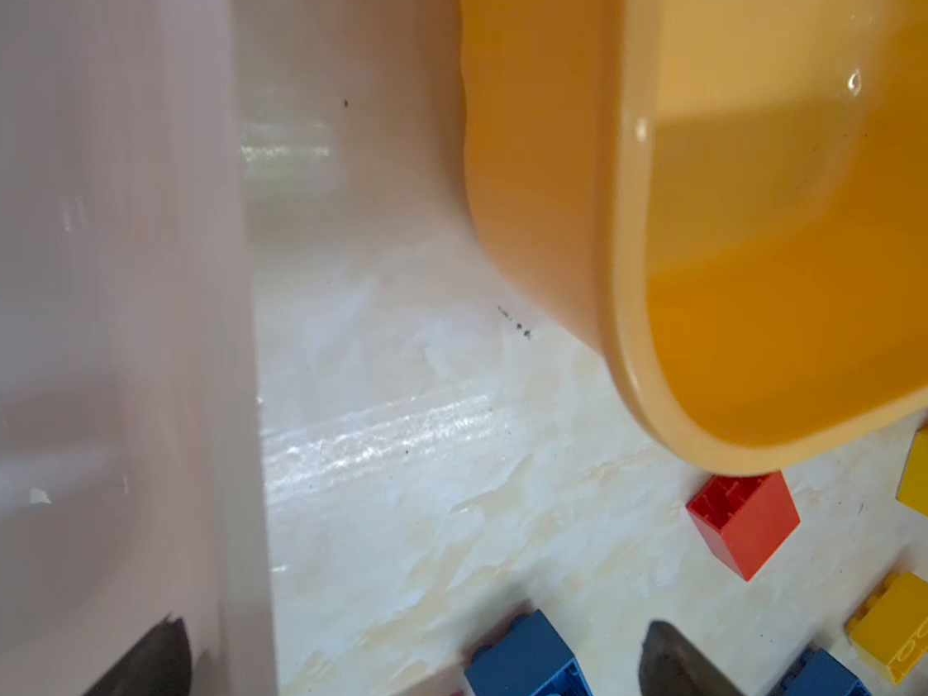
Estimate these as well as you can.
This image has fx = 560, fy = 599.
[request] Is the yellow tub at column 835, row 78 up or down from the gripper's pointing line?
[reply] up
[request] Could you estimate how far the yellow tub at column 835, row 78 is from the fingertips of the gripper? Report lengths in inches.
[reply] 7.2
